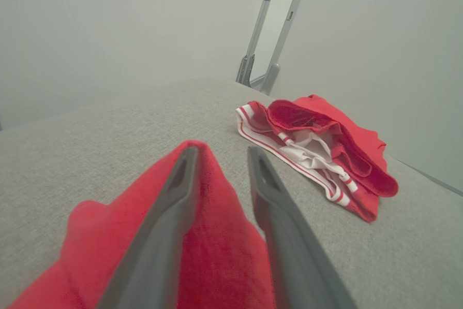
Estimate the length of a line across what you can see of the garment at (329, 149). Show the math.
Real span ≈ 16.5 cm
Edges: (270, 105), (392, 196)
Span in the image = √((392 − 270)² + (196 − 105)²) = 152 px
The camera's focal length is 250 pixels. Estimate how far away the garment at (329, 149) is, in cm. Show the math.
Distance from the camera = focal length × real span ÷ span in the image = 250 × 16.5 ÷ 152 = 27.1 cm
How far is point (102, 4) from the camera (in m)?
0.525
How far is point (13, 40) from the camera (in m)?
0.425
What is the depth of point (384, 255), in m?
0.224
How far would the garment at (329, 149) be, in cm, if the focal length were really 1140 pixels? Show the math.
Distance from the camera = focal length × real span ÷ span in the image = 1140 × 16.5 ÷ 152 = 123.8 cm
